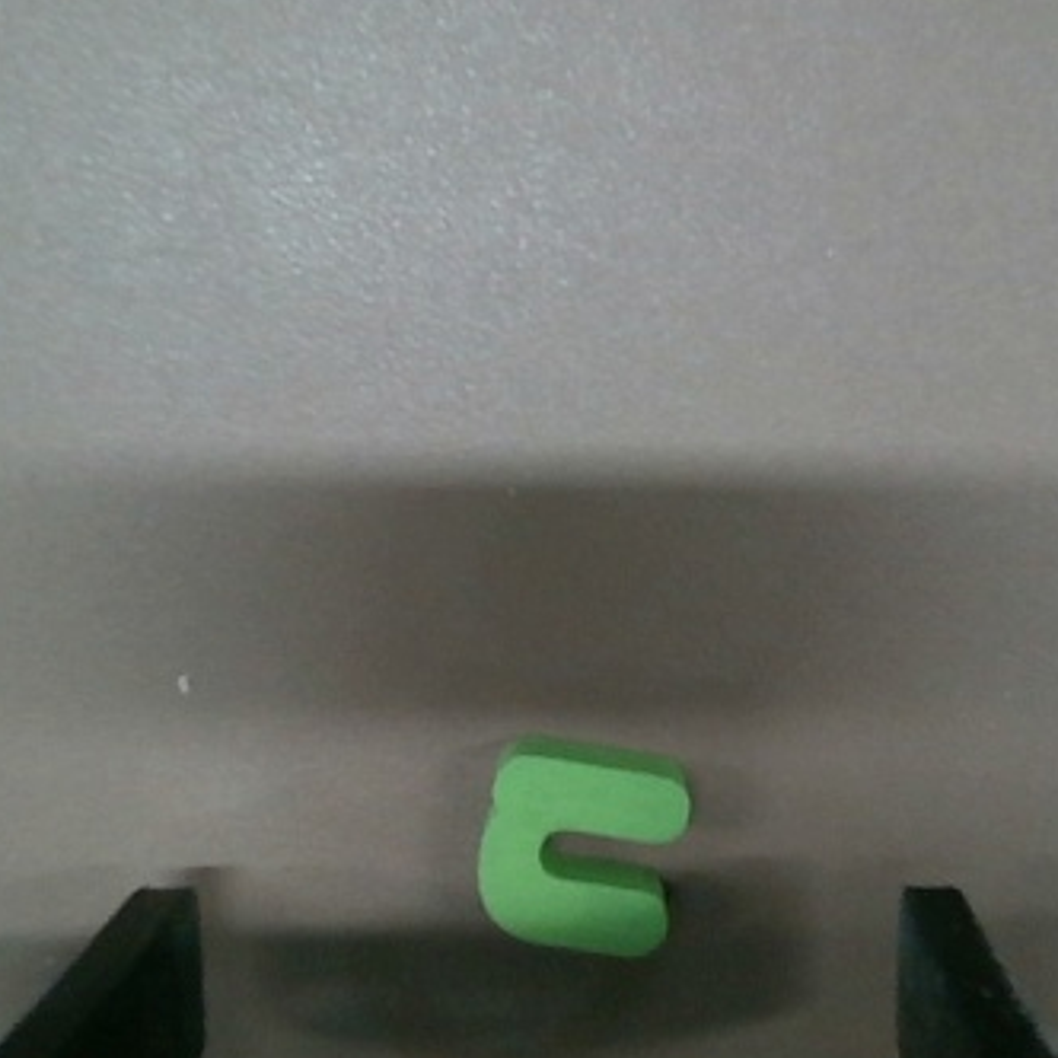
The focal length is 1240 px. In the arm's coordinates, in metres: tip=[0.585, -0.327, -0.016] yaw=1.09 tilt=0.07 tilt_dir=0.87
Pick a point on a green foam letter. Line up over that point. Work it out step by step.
Green foam letter: at (521, 849)
Spot straight below the gripper: (550, 917)
Gap right in the image ≈ -0.003 m
Gap up in the image ≈ 0.014 m
Image right, in the arm's axes = (cos(yaw), sin(yaw)) = (cos(1.09), sin(1.09)) = (0.462, 0.887)
Image up, in the arm's axes = (-sin(yaw), cos(yaw)) = (-0.887, 0.462)
Move = gap right * image right + gap up * image up = -0.003 * (0.462, 0.887) + 0.014 * (-0.887, 0.462) = (-0.014, 0.004) m
New position = tip + move = (0.585, -0.327) + (-0.014, 0.004) = (0.571, -0.323) m
Length of the move = sqrt((-0.014)^2 + 0.004^2) = 0.015 m
Lined up already (within 0.02 m)? 0.015 < 0.02, so yes
